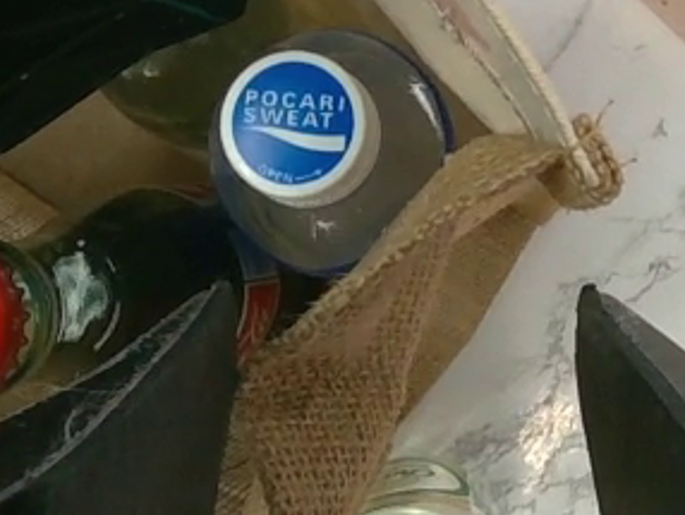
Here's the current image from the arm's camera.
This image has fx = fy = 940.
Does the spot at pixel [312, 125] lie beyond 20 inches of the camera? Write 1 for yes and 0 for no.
0
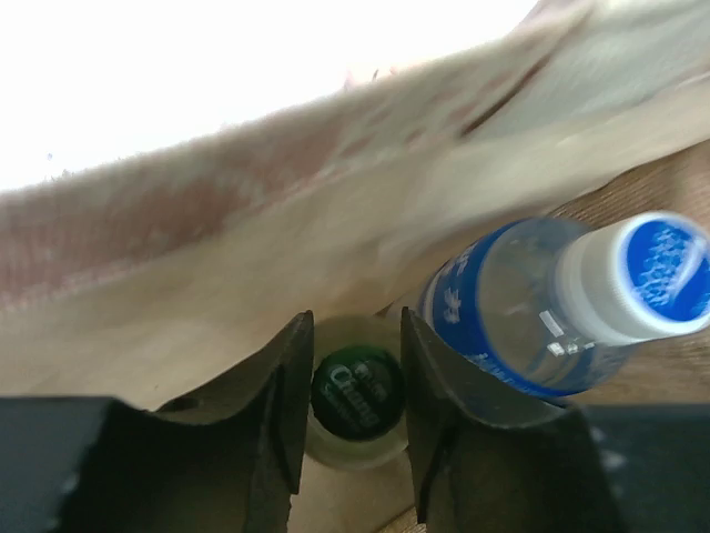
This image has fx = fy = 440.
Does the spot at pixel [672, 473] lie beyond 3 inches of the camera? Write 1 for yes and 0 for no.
0
